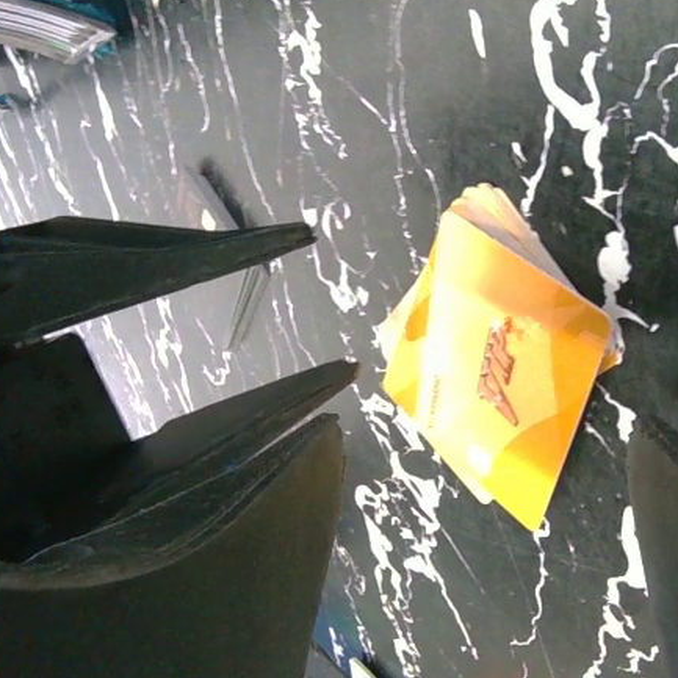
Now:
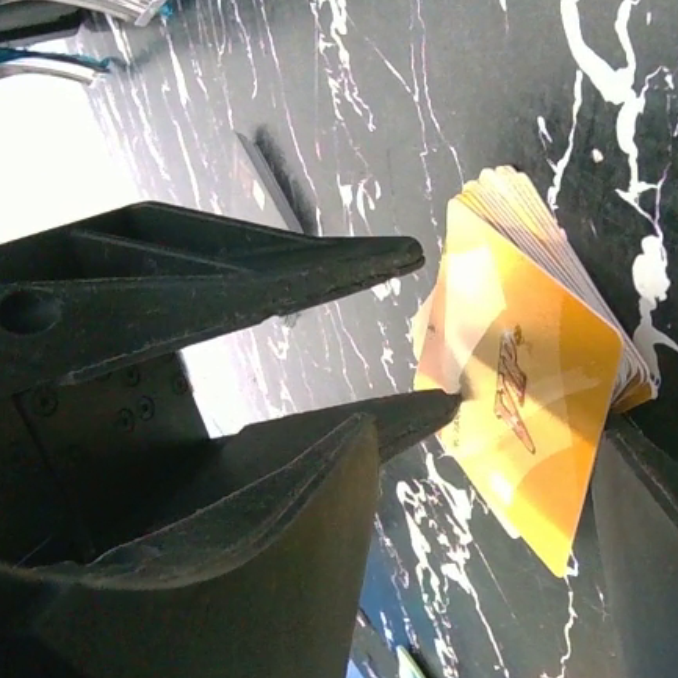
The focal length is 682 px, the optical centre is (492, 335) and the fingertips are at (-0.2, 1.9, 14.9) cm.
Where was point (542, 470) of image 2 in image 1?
[523, 438]
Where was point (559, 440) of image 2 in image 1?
[544, 410]
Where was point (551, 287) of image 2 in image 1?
[543, 281]
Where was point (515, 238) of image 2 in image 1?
[505, 243]
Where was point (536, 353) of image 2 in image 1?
[526, 337]
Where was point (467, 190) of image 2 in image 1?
[458, 205]
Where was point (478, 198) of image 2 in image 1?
[469, 211]
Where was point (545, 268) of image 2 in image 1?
[535, 266]
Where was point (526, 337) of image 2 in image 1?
[517, 325]
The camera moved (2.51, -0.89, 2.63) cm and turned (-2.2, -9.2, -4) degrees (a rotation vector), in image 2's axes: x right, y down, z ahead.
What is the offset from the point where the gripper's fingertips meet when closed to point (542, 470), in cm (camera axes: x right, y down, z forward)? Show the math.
Match in image 1: (523, 438)
Lens distortion: small
With the camera's turn undone = (523, 438) rotated by (2.2, 9.2, 4) degrees = (627, 419)
Disparity in x = 627 - 542 = 85 px
Pixels from centre = 627 - 492 = 135 px
Depth = (focal length * move right - pixels from centre * move ahead) / disparity = (682 * 2.51 - 135 * 2.63) / 85 = (1711.82 - 355.05) / 85 = 1356.77 / 85 = 16.0 cm
Right of the camera = (x - centre x) * depth / focal length = (542 - 492) * 16.0 / 682 = 1.2 cm
Down from the camera = (y - centre y) * depth / focal length = (470 - 335) * 16.0 / 682 = 3.2 cm
From the fingertips = (right, down, depth) - fingertips = (1.2, 3.2, 16.0) - (-0.2, 1.9, 14.9) = (1.4, 1.3, 1.1) cm
If I closed now, would that point be between the fingertips? maybe
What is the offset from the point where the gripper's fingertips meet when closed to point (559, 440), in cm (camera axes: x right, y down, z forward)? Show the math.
Match in image 1: (544, 410)
Lens distortion: small
With the camera's turn undone = (544, 410) rotated by (2.2, 9.2, 4) degrees = (651, 392)
Disparity in x = 651 - 559 = 92 px
Pixels from centre = 651 - 492 = 159 px
Depth = (focal length * move right - pixels from centre * move ahead) / disparity = (682 * 2.51 - 159 * 2.63) / 92 = (1711.82 - 418.17) / 92 = 1293.65 / 92 = 14.1 cm
Right of the camera = (x - centre x) * depth / focal length = (559 - 492) * 14.1 / 682 = 1.4 cm
Down from the camera = (y - centre y) * depth / focal length = (440 - 335) * 14.1 / 682 = 2.2 cm
From the fingertips = (right, down, depth) - fingertips = (1.4, 2.2, 14.1) - (-0.2, 1.9, 14.9) = (1.6, 0.3, -0.8) cm
If I closed now, would that point be between the fingertips? yes
